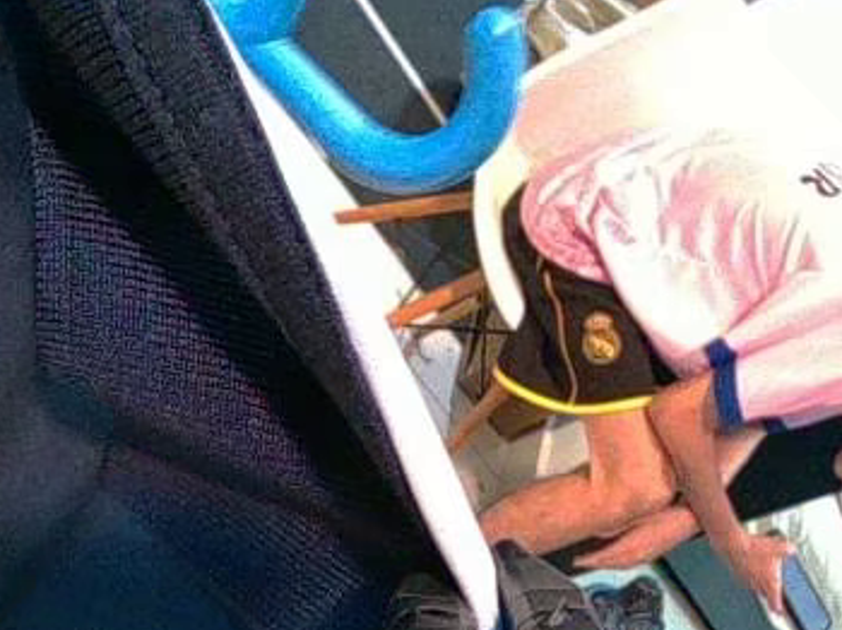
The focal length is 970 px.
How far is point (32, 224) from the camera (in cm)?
10.7
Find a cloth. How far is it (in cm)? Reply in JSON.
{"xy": [749, 251], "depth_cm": 108.4}
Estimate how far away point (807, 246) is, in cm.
105.3
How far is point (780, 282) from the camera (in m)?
1.07
